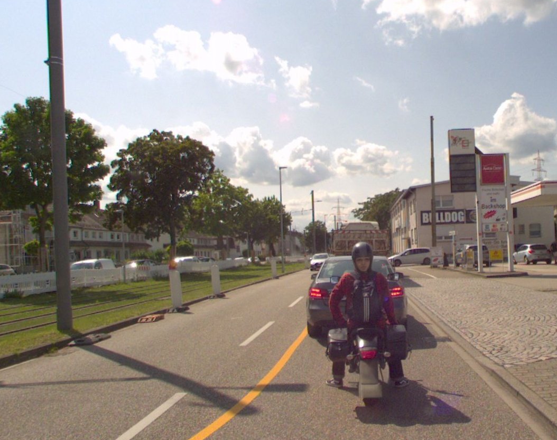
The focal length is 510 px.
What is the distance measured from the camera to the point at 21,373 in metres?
7.94

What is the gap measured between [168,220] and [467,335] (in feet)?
115

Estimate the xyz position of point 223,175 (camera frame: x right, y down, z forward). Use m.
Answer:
(-6.08, -5.22, 63.80)

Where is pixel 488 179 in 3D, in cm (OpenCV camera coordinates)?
(1074, -207, 2492)

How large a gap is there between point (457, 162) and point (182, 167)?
76.4ft

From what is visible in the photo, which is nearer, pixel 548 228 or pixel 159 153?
pixel 159 153

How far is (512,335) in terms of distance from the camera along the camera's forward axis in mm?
7976

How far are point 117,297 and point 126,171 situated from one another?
2133 centimetres

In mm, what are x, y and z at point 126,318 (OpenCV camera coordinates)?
(-3706, 2473, 13520)

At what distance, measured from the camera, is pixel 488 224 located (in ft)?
81.3

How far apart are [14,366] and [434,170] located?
106 feet

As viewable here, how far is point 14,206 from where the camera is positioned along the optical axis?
2613 centimetres

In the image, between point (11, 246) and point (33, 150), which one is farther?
point (11, 246)

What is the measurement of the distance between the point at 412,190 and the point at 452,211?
14.6 ft

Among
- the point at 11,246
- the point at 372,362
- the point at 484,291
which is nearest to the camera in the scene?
the point at 372,362

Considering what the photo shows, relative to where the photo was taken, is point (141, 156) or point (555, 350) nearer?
point (555, 350)

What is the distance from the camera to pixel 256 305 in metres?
15.7

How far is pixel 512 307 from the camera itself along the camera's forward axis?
447 inches

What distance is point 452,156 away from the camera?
25.4 metres

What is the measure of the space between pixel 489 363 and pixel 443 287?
13.3 m

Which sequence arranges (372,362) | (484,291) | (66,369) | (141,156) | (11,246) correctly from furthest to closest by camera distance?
(11,246) > (141,156) > (484,291) > (66,369) > (372,362)

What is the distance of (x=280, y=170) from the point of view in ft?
142

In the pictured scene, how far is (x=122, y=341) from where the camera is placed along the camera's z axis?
10501mm
